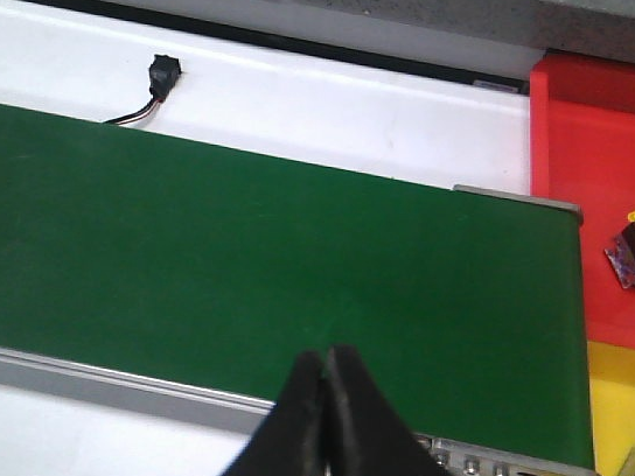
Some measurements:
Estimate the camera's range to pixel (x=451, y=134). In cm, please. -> ~46.5 cm
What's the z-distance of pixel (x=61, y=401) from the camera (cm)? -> ~33.7 cm
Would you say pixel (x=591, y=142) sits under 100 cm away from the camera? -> yes
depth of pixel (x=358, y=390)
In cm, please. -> ~9.3 cm
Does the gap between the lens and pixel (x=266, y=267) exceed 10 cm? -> yes
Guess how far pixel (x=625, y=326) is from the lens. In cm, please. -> ~38.1 cm
